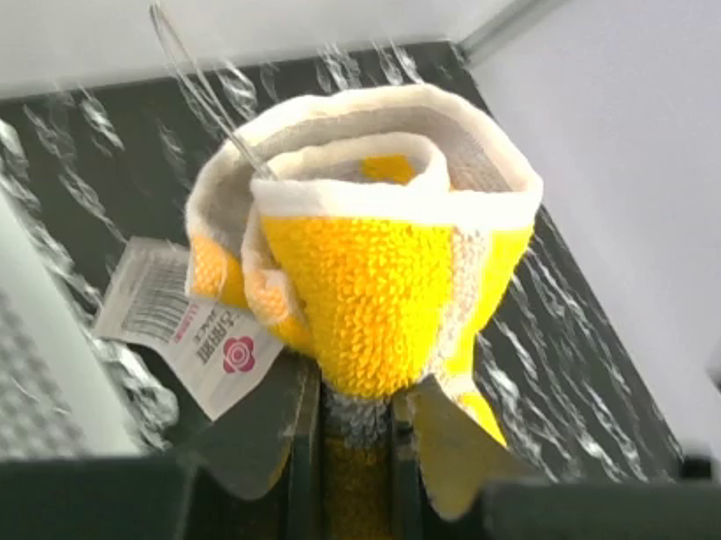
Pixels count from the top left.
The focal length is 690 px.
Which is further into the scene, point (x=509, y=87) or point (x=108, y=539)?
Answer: Point (x=509, y=87)
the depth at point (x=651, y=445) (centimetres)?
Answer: 77.5 centimetres
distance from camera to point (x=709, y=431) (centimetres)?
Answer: 87.2 centimetres
